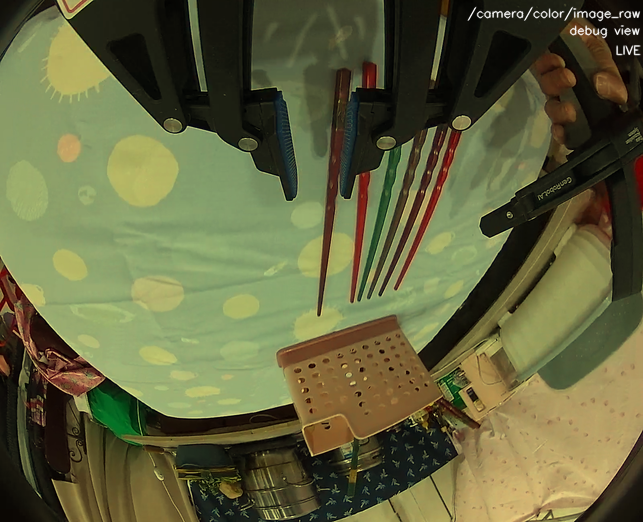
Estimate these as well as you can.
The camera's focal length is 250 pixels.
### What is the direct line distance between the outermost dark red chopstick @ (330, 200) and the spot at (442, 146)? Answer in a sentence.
That's roughly 11.0 cm.

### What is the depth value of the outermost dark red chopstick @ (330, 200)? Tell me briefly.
Approximately 17.9 cm.

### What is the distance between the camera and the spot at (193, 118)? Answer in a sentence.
I'd say 6.8 cm.

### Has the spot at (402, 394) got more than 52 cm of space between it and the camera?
No

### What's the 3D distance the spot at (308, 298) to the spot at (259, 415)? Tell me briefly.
Looks like 71.7 cm.

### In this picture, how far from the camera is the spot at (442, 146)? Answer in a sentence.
It's 18.1 cm away.

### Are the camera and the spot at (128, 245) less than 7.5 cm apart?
No

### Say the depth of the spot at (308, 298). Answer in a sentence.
The spot at (308, 298) sits about 25.1 cm away.

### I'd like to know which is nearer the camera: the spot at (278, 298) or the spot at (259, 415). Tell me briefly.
Closer: the spot at (278, 298)

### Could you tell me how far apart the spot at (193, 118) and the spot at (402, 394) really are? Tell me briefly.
Straight line: 33.1 cm.

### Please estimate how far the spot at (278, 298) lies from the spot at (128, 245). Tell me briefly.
~14.4 cm

